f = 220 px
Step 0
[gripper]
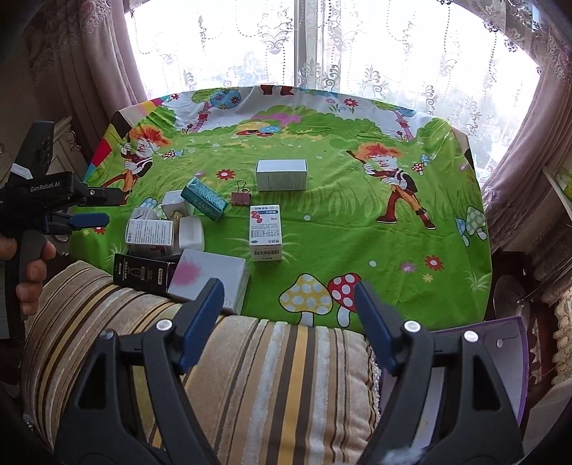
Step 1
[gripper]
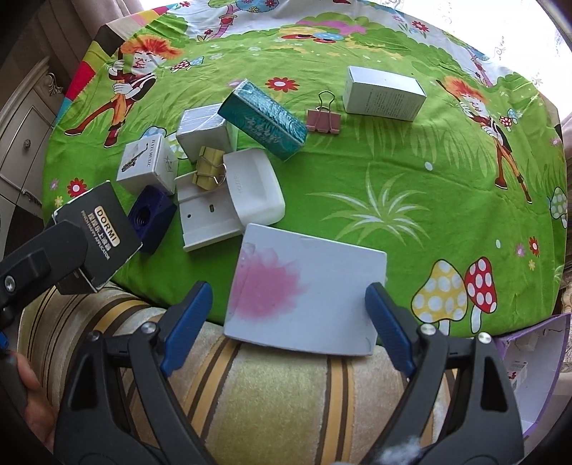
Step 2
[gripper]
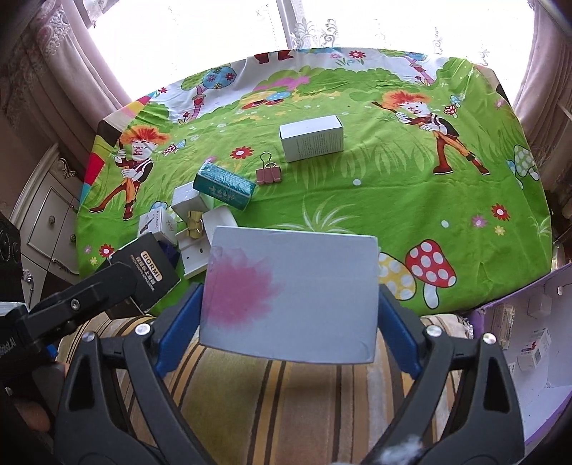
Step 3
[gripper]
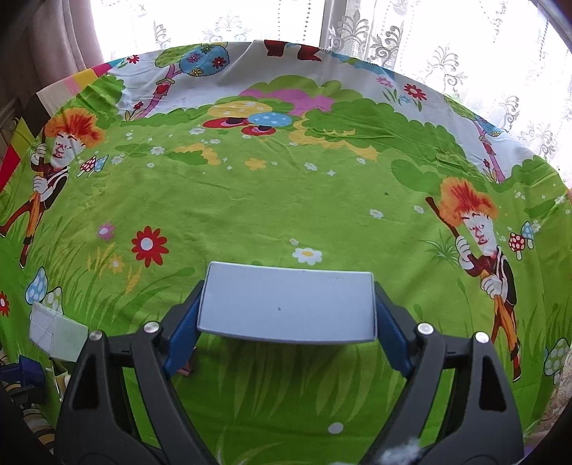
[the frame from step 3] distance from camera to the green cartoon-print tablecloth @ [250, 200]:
18.1 cm
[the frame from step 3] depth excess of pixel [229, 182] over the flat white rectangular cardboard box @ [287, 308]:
9.8 cm
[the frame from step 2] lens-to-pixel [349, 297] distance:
9.3 cm
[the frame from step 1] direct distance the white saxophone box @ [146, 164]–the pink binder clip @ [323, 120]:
16.0 cm
